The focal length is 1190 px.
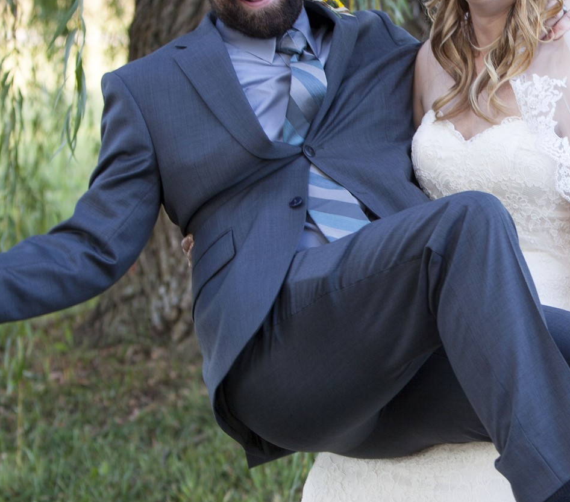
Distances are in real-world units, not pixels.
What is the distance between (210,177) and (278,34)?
396 mm

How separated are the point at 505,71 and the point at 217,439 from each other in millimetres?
2310

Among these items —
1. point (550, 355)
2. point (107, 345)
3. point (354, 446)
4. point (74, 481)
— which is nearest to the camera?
point (550, 355)

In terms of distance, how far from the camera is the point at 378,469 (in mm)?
2424

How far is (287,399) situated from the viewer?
2177 mm

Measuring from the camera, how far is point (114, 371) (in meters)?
5.01

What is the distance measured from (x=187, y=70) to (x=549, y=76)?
0.75m

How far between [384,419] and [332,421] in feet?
0.52

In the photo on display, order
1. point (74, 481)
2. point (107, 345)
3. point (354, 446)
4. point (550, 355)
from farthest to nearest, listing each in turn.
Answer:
1. point (107, 345)
2. point (74, 481)
3. point (354, 446)
4. point (550, 355)

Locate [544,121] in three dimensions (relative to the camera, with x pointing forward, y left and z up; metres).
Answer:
(2.46, -0.53, 0.26)

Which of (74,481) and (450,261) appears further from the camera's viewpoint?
(74,481)

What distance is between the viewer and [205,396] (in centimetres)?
470

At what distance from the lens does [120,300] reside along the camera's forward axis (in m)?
5.23

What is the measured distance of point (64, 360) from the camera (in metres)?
5.21

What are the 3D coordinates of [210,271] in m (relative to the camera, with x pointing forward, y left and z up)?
(2.33, 0.15, -0.04)

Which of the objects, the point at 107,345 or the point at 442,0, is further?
the point at 107,345

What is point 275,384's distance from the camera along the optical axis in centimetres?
219

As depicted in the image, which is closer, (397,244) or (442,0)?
(397,244)

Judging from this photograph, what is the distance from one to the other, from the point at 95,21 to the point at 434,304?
220 inches

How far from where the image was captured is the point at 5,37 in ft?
13.4

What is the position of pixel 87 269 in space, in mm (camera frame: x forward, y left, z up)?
(2177, 362, -35)

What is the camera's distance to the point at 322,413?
2.16m

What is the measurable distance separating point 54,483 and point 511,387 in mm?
2645
